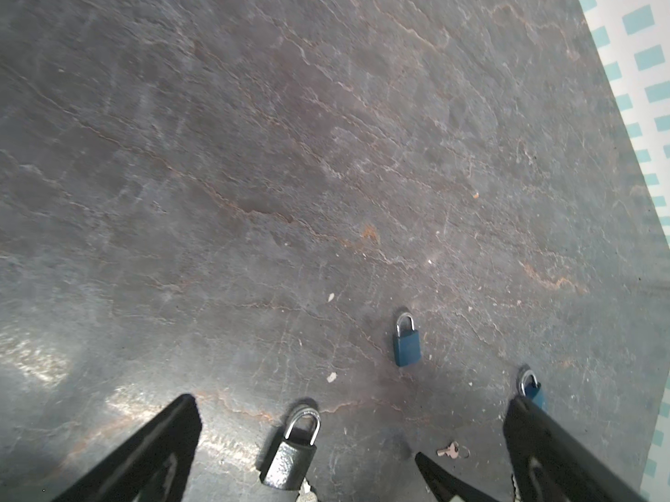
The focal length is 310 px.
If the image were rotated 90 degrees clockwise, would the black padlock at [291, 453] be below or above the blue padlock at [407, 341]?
above
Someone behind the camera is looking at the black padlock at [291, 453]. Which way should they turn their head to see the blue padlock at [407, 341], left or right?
right
